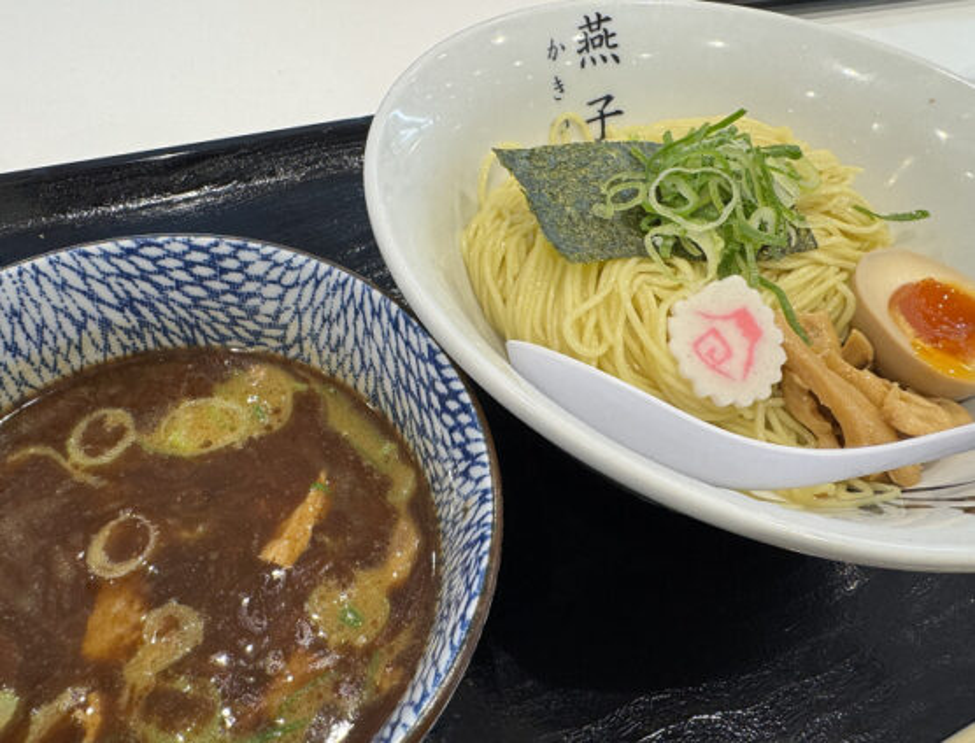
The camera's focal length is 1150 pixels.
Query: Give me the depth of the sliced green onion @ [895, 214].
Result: about 42.0cm
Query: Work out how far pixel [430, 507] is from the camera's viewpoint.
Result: about 31.7cm
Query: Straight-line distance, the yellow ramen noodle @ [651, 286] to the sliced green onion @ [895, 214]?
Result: about 10.5cm
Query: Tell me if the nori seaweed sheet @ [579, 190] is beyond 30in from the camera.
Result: no
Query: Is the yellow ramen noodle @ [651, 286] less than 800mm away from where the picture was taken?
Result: yes
